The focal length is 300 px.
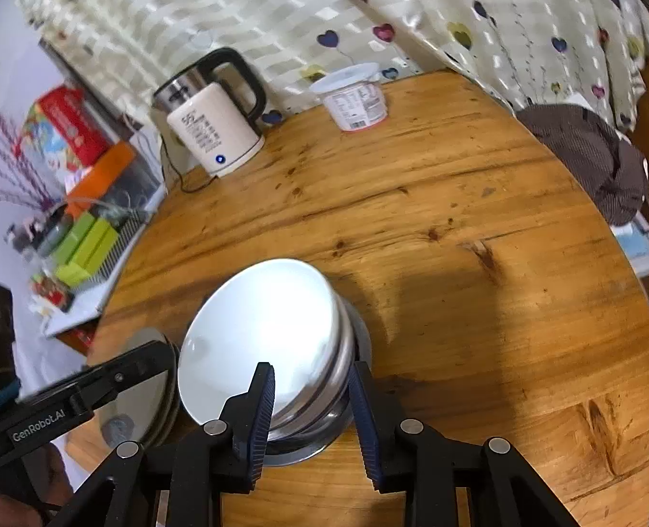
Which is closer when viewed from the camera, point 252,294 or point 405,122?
point 252,294

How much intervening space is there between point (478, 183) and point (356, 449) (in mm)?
262

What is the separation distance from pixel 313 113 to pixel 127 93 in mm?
477

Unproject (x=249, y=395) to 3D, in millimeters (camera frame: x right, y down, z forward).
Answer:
(-25, 44, 90)

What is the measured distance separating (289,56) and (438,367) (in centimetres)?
68.8

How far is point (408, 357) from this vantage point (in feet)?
0.621

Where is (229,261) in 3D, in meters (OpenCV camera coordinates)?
(-0.118, -0.004, 0.356)

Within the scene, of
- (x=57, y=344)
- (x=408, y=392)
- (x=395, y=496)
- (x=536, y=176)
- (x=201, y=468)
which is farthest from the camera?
(x=57, y=344)

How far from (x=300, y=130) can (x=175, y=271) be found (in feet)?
1.172

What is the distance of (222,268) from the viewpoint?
353 mm

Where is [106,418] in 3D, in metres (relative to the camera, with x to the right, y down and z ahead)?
(-0.253, 0.174, 0.237)

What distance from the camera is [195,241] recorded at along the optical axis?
1.440 ft

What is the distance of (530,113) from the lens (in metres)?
0.513

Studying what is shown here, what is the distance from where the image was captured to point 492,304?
0.606ft

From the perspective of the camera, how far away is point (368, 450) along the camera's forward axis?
0.074m

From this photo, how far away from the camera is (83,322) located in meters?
0.894

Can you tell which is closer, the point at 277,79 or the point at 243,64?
the point at 243,64

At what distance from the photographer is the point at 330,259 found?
0.922 ft

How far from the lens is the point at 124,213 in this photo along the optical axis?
690 mm

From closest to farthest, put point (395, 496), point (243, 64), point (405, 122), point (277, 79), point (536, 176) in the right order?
point (395, 496) < point (536, 176) < point (405, 122) < point (243, 64) < point (277, 79)

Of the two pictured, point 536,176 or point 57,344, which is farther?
point 57,344

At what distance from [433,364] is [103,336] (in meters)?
0.534

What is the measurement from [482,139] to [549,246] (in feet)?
0.592
